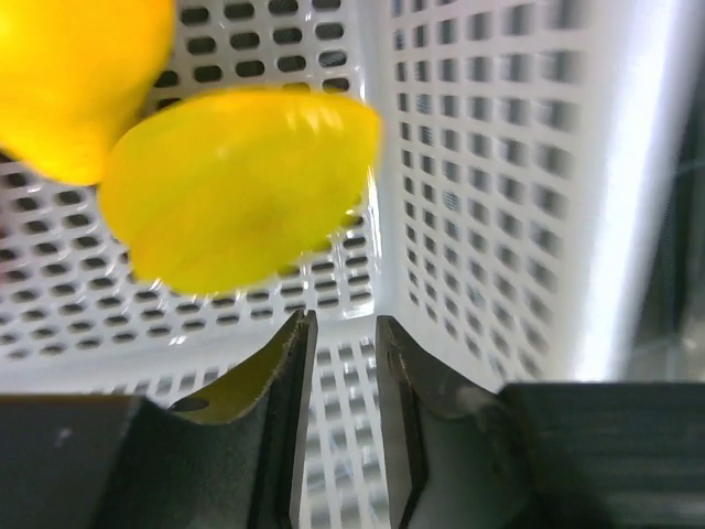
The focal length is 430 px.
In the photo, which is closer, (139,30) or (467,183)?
(139,30)

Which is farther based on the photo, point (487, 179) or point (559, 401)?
point (487, 179)

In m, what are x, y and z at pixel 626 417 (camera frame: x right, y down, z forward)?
(0.024, 0.013, 0.037)

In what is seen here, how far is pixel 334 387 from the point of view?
0.599ft

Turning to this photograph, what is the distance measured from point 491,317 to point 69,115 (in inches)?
5.62

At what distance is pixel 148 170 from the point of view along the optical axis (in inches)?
5.02

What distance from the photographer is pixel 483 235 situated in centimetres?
14.0

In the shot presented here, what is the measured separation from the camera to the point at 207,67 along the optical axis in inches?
6.18

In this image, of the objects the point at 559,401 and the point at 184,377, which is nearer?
the point at 559,401

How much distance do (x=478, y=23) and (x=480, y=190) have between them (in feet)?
0.151

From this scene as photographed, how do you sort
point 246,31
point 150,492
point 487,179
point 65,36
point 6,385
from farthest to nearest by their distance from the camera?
point 6,385, point 246,31, point 487,179, point 65,36, point 150,492

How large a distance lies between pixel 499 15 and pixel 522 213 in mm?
51

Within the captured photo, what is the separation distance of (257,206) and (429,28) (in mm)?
76

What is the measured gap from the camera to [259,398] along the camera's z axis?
0.073 meters

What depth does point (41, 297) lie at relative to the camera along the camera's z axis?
0.595 feet

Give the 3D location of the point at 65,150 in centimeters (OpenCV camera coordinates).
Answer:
(-8.6, -3.5, 12.7)

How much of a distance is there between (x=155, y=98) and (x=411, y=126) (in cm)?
9.4

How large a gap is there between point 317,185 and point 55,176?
8.5 cm

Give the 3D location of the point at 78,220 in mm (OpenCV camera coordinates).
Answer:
(-110, -18, 172)

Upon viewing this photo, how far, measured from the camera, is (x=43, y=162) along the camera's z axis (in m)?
0.130

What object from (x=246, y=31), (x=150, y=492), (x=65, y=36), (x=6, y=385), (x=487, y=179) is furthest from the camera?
(x=6, y=385)

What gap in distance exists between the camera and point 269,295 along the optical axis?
19.9 cm

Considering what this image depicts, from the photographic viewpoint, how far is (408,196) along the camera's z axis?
0.572 ft
